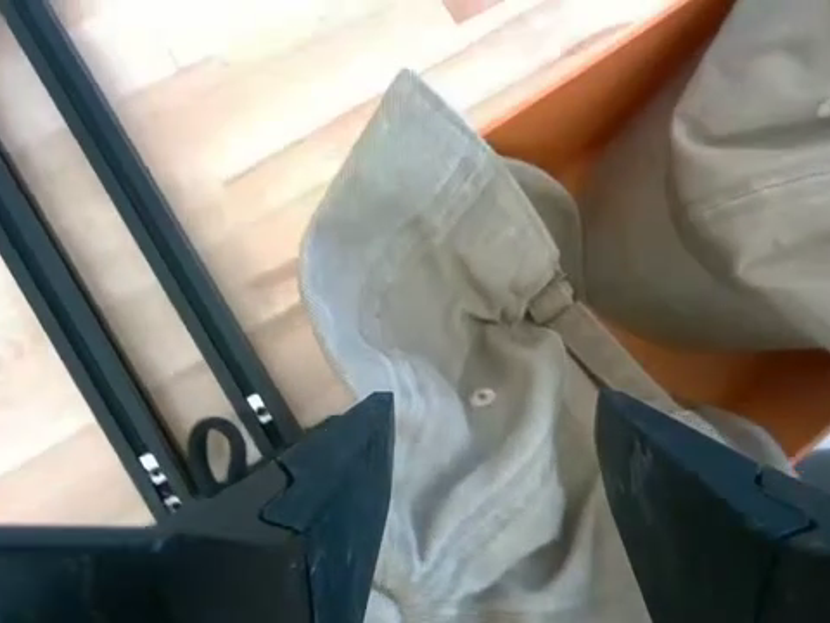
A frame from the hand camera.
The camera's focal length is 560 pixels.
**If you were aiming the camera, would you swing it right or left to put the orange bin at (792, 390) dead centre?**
right

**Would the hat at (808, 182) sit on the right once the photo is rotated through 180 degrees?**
no

